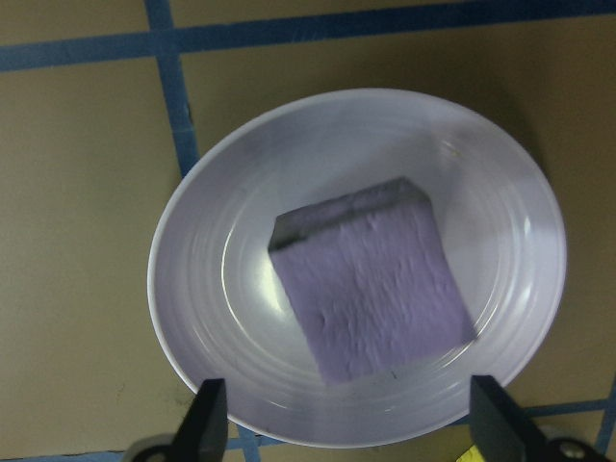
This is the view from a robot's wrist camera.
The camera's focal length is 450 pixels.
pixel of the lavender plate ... <211, 318>
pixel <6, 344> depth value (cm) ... 24.6
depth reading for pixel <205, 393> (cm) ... 13.5
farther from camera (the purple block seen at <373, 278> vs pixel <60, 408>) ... pixel <60, 408>
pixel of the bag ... not in this picture
